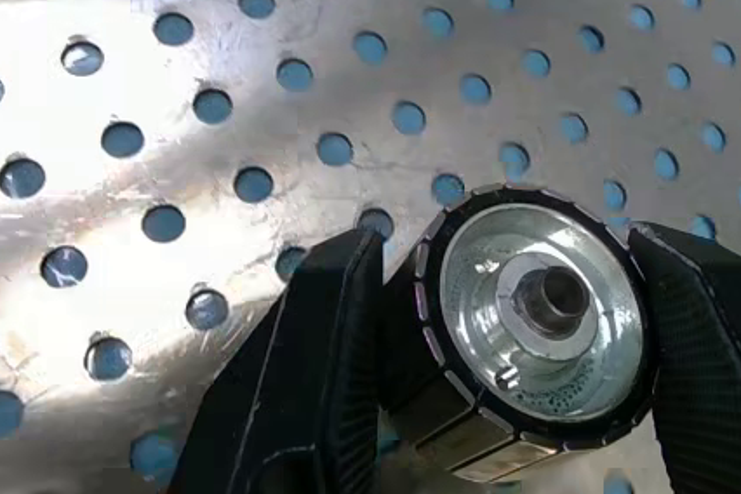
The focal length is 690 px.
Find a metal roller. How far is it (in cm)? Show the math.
Position in the image: (515, 345)
Opposite edges: (465, 200), (547, 457)
Span in the image = √((547 − 465)² + (457 − 200)²) = 270 px
Real span ≈ 3.6 cm
Depth = focal length × real span ÷ span in the image = 690 × 3.6 ÷ 270 = 9.2 cm
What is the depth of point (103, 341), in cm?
10.2
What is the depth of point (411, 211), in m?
0.124
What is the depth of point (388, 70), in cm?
13.1
